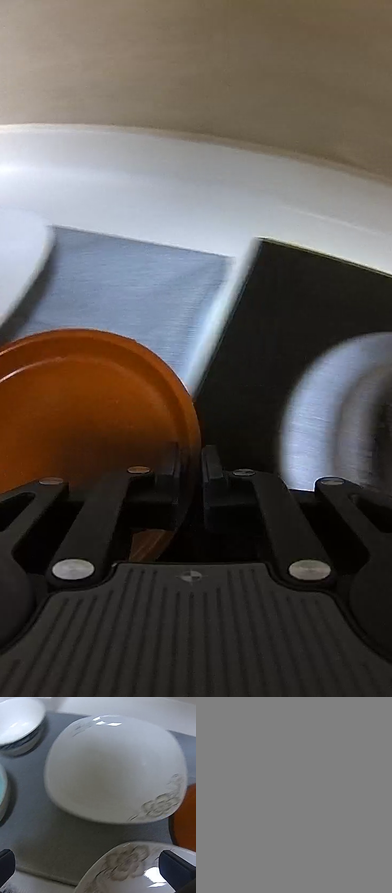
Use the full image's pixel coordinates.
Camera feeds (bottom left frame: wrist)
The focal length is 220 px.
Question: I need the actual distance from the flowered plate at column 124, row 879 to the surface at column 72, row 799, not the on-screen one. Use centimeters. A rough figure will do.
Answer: 12cm

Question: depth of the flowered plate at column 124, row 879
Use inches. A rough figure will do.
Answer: 10in

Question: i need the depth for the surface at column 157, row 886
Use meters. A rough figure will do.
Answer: 0.25m

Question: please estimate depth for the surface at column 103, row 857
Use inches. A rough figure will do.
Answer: 10in

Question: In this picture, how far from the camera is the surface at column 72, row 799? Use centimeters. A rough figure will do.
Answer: 30cm

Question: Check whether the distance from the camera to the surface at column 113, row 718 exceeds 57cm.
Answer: no

